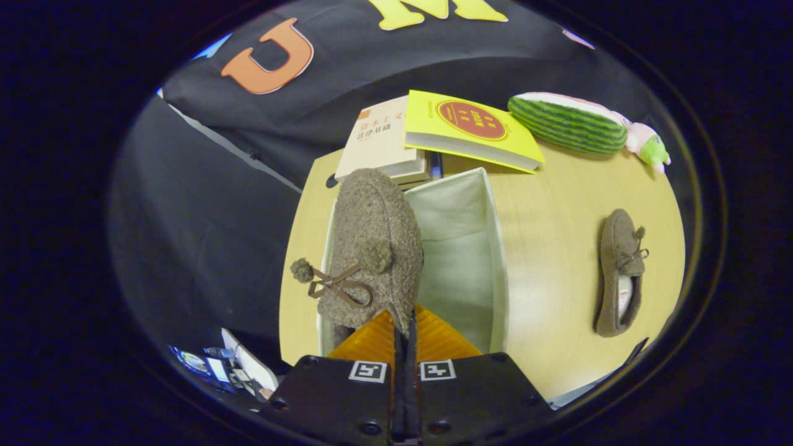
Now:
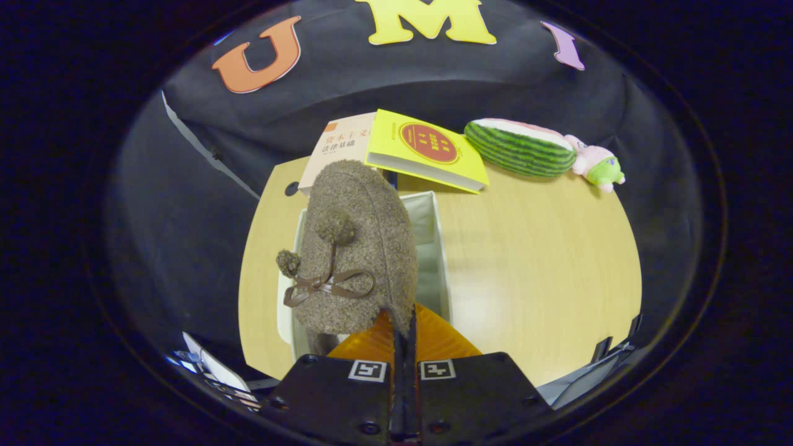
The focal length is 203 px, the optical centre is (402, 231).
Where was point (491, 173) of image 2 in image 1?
[545, 149]
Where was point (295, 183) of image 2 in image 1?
[333, 175]
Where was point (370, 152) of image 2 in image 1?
[409, 133]
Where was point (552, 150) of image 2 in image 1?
[604, 124]
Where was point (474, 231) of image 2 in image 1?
[532, 217]
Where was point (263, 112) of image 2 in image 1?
[291, 108]
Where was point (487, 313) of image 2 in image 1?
[545, 313]
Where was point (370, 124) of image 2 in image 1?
[404, 106]
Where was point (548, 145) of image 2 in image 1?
[600, 118]
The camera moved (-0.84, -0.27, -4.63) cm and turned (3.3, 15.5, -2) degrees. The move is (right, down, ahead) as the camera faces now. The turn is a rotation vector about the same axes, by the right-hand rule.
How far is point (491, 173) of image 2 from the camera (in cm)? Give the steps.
Same point in image 1: (545, 149)
Lens distortion: too large to triangulate
Depth ≈ 47.0 cm
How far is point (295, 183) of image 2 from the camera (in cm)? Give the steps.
Same point in image 1: (333, 175)
Lens distortion: too large to triangulate
Depth ≈ 55.8 cm
